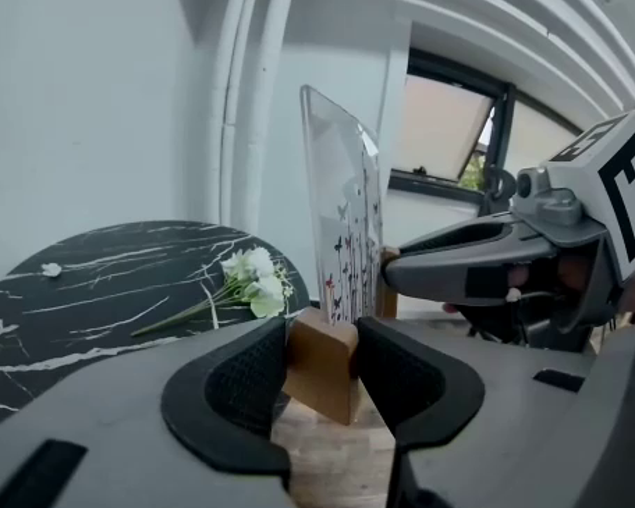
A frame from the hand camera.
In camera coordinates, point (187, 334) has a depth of 12.1 inches.
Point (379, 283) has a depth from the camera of 5.3 inches.
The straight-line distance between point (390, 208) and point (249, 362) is 54.5 inches.
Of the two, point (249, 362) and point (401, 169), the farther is point (401, 169).
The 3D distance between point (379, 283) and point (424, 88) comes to 59.1 inches.
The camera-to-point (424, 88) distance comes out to 39.1 inches.
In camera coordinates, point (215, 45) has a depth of 25.4 inches.
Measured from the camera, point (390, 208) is 51.8 inches away.
